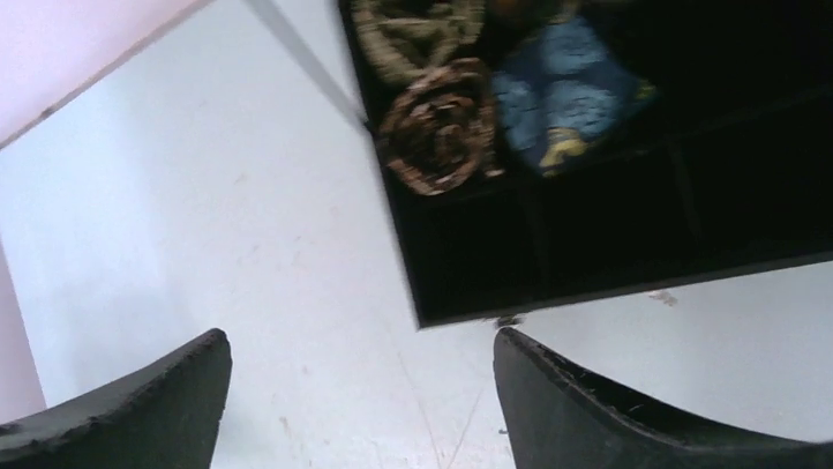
[request] Is the gripper more to the left than the fabric @ [567, 91] is? (Y/N)
[reply] Y.
[request] Determine if the end effector, advanced 10cm along its pointing direction, would still be short of the fabric @ [567, 91]. (Y/N)
[reply] Y.
